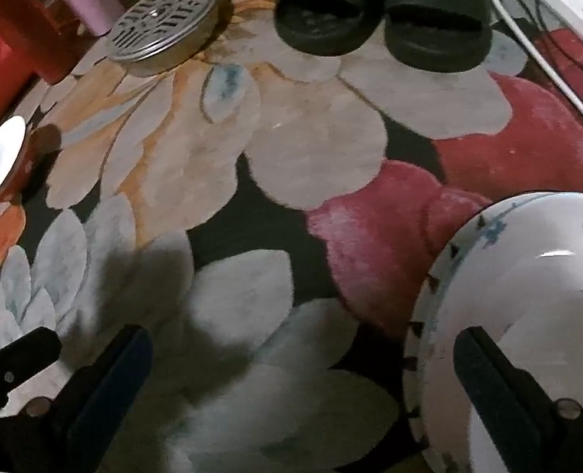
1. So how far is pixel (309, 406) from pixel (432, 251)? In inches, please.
4.9 inches
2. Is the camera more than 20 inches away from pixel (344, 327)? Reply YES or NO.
NO
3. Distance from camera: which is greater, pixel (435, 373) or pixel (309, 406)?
That's pixel (309, 406).
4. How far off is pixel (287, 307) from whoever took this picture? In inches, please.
9.1 inches from the camera.
